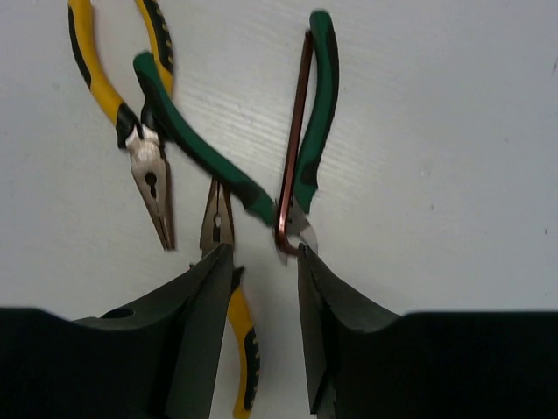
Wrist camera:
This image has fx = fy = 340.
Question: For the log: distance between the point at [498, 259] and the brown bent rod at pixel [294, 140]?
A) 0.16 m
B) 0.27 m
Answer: A) 0.16 m

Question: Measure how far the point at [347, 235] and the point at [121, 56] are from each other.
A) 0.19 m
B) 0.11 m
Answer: A) 0.19 m

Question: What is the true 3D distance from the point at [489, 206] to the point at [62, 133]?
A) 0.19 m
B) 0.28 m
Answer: B) 0.28 m

